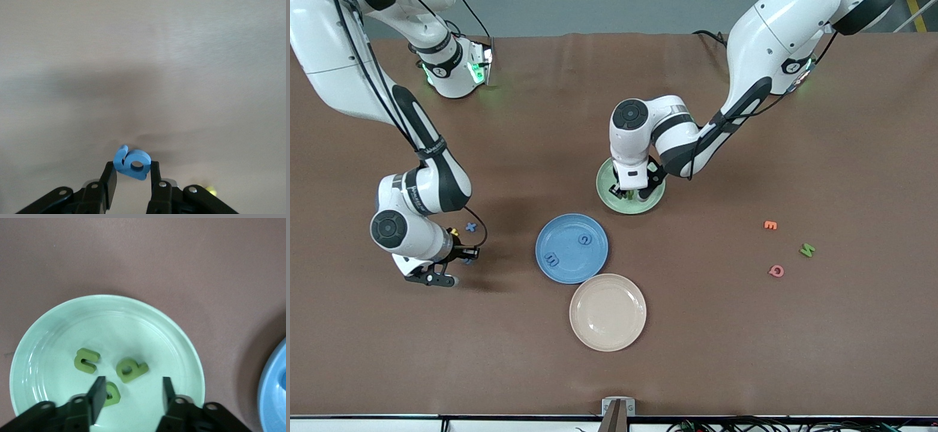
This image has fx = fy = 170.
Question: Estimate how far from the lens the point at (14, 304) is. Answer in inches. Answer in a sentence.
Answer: The depth of the point at (14, 304) is 7.5 inches.

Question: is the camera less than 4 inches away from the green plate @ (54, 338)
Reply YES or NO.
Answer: NO

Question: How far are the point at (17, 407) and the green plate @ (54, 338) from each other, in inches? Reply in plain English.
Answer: Straight-line distance, the point at (17, 407) to the green plate @ (54, 338): 3.1 inches.

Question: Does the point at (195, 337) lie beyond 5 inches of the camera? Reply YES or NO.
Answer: YES

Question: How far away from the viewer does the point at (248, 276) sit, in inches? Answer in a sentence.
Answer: In camera coordinates, the point at (248, 276) has a depth of 7.1 inches.

